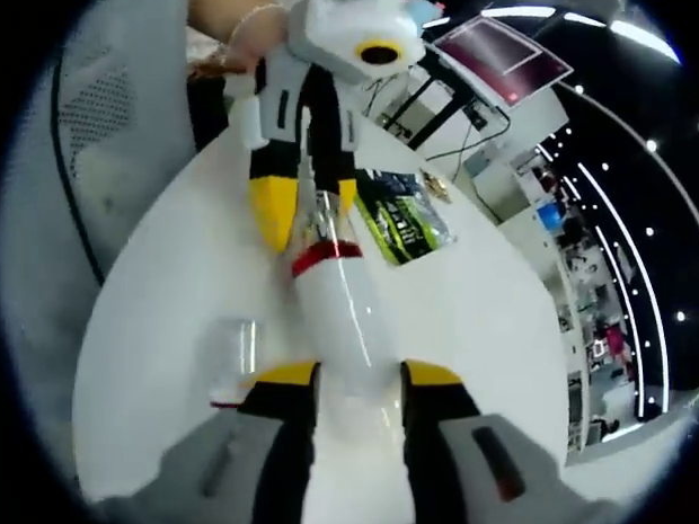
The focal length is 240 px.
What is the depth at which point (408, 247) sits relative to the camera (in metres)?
0.238

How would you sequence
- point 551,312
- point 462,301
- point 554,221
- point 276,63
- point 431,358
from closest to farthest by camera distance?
point 276,63 < point 431,358 < point 462,301 < point 551,312 < point 554,221

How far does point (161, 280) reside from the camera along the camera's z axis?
0.104 metres

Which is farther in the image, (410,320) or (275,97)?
(410,320)

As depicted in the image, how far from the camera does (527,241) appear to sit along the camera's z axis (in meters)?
2.133

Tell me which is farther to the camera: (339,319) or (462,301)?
(462,301)

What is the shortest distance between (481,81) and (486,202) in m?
3.345

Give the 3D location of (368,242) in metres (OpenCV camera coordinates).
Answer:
(0.017, -0.017, 0.212)

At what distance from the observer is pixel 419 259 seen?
245mm

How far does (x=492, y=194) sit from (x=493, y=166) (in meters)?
0.470

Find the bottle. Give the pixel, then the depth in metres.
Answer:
(339, 320), 0.120 metres

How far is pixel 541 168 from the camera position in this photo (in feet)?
11.486

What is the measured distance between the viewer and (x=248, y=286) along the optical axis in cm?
13.5

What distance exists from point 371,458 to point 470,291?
0.238m

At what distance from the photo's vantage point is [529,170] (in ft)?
8.432

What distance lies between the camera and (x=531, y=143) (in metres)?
2.891

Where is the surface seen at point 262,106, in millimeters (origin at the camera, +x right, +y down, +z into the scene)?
(-48, -84, 101)

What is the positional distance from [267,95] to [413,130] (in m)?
1.939
